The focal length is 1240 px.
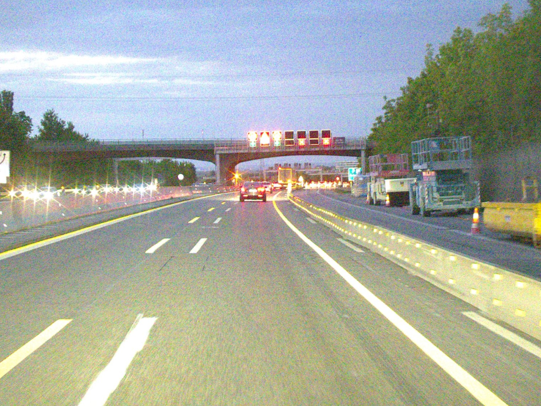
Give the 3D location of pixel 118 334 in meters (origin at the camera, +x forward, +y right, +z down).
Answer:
(11.90, -1.46, 1.26)

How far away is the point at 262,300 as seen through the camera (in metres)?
15.3

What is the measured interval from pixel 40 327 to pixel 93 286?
4618 millimetres

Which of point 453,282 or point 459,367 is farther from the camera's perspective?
point 453,282

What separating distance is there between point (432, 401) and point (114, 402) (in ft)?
7.09

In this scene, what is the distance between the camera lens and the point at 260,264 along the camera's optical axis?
21375 millimetres

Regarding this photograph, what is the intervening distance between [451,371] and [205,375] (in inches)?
76.0

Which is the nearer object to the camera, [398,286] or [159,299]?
[159,299]

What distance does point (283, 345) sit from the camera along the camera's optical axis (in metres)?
11.3

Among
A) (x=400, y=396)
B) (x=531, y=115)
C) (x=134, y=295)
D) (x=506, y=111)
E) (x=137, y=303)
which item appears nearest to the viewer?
(x=400, y=396)

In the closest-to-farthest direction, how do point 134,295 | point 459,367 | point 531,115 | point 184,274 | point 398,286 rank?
point 459,367, point 134,295, point 398,286, point 184,274, point 531,115

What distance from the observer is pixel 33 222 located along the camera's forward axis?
35.1 metres

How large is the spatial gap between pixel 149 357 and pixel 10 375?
4.54 ft

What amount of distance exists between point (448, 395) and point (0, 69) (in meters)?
69.8

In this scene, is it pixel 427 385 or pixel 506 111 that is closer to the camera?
pixel 427 385

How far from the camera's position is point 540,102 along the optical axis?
50.5 metres

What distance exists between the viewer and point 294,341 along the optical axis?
1152cm

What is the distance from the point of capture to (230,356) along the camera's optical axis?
34.6 feet

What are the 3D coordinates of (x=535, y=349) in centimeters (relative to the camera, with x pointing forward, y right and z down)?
(1107, 235, 129)

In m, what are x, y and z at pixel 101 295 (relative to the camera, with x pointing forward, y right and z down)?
(15.98, -2.19, 1.18)

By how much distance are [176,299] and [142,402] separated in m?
6.96

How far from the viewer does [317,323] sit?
43.0 ft

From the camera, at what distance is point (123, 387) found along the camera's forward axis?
8920 mm
